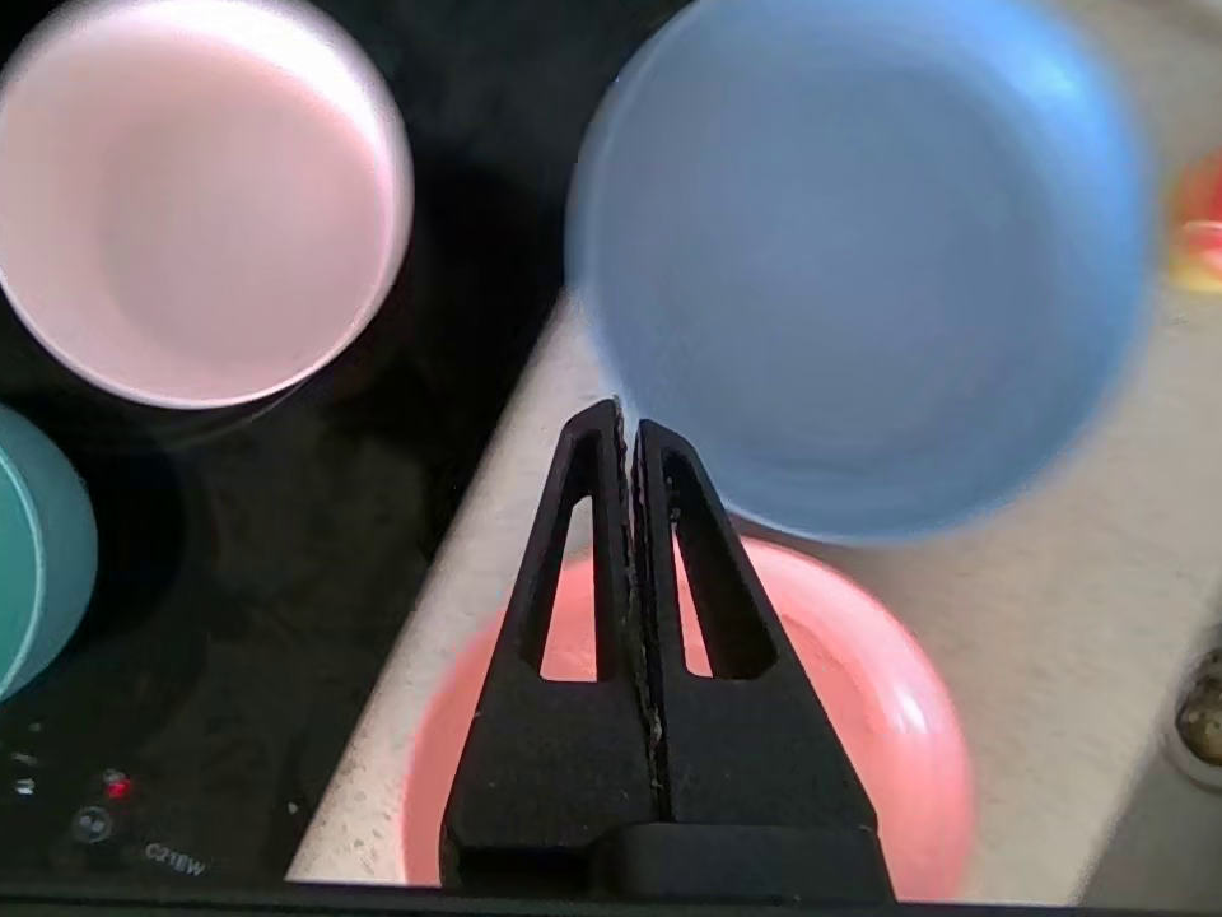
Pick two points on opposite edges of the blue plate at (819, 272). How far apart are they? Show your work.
Real size: about 21.4 cm
Opposite edges: (568, 272), (1157, 272)
Size in the image = 1157 - 568 = 589 px
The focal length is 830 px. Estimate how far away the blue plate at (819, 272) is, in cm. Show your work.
Depth = focal length * real size / size in the image = 830 * 21.4 / 589 = 30.2 cm
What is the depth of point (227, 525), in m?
0.293
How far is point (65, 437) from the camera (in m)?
0.289
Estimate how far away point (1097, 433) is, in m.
0.322
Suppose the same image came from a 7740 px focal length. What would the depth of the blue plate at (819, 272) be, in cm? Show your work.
Depth = focal length * real size / size in the image = 7740 * 21.4 / 589 = 281.2 cm
